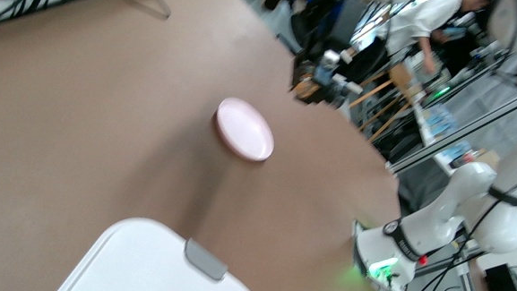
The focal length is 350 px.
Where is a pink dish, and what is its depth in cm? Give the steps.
Pixel: (244, 128)
Opposite edges: (218, 105), (269, 156)
Span in pixels = √((269 − 218)² + (156 − 105)²) = 72 px
True span ≈ 19.2 cm
Distance from the camera = focal length × true span / span in pixels = 350 × 19.2 / 72 = 93.3 cm
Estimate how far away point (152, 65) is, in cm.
82.4
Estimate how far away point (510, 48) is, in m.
0.572
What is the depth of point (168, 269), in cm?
39.9
